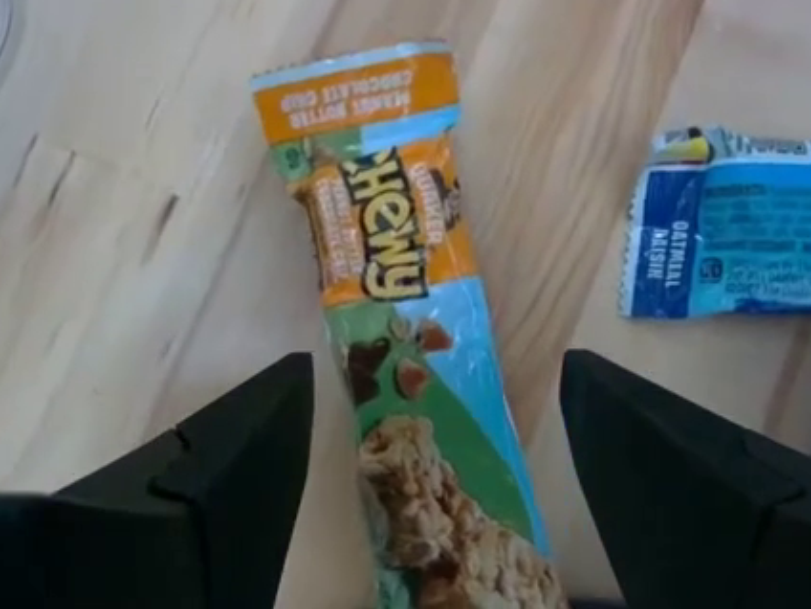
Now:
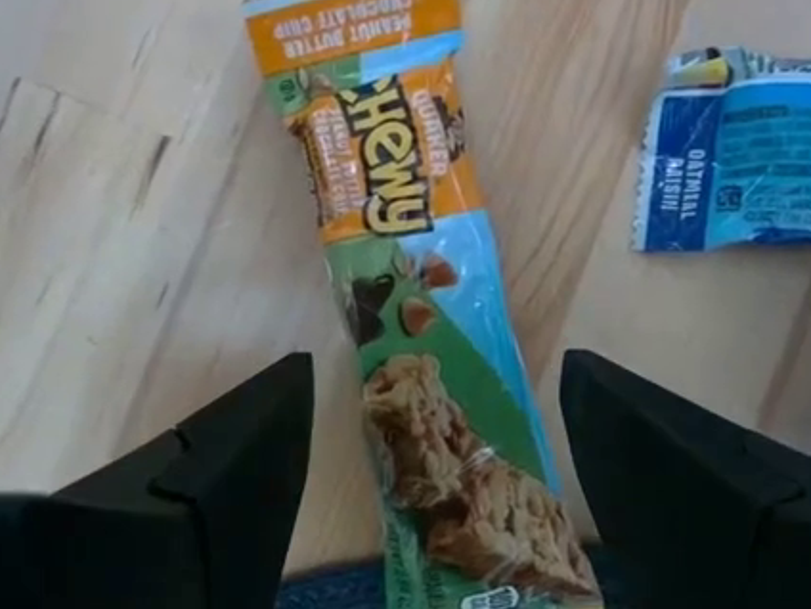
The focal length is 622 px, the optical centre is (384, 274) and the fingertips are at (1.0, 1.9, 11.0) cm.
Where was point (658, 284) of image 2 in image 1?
[645, 348]
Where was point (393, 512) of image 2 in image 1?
[385, 570]
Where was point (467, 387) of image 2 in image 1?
[459, 450]
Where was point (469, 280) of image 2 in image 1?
[463, 345]
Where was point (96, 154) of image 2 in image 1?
[107, 210]
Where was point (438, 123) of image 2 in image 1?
[435, 194]
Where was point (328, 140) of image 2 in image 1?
[329, 208]
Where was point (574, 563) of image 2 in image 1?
out of view
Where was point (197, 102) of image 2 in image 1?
[206, 163]
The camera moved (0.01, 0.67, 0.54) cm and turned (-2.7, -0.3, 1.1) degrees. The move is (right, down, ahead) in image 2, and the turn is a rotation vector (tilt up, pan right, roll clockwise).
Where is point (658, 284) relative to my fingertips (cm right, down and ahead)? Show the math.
Same point in image 1: (645, 348)
Lens distortion: small
Corrected for the turn = (645, 348) rotated by (2.7, 0.3, -1.1) degrees = (649, 314)
Disparity in y = 314 − 284 = 30 px
Pixels from centre = 314 − 274 = 40 px
Depth = (focal length × move down − pixels from centre × move ahead) / disparity = (622 × 0.67 − 40 × 0.54) / 30 = (416.74 − 21.6) / 30 = 395.14 / 30 = 13.2 cm
Right of the camera = (x − centre x) × depth / focal length = (658 − 384) × 13.2 / 622 = 5.8 cm
Down from the camera = (y − centre y) × depth / focal length = (284 − 274) × 13.2 / 622 = 0.2 cm
From the fingertips = (right, down, depth) − fingertips = (5.8, 0.2, 13.2) − (1.0, 1.9, 11.0) = (4.8, -1.7, 2.2) cm
Between the fingers? no
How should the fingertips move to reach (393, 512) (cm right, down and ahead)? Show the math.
Same point in image 1: (385, 570)
Lens distortion: small
Corrected for the turn = (385, 570) rotated by (2.7, 0.3, -1.1) degrees = (393, 535)
Disparity in y = 535 − 512 = 23 px
Pixels from centre = 535 − 274 = 261 px
Depth = (focal length × move down − pixels from centre × move ahead) / disparity = (622 × 0.67 − 261 × 0.54) / 23 = (416.74 − 140.94) / 23 = 275.8 / 23 = 12.0 cm
Right of the camera = (x − centre x) × depth / focal length = (393 − 384) × 12.0 / 622 = 0.2 cm
Down from the camera = (y − centre y) × depth / focal length = (512 − 274) × 12.0 / 622 = 4.6 cm
From the fingertips = (right, down, depth) − fingertips = (0.2, 4.6, 12.0) − (1.0, 1.9, 11.0) = (-0.8, 2.7, 1.0) cm
Between the fingers? no
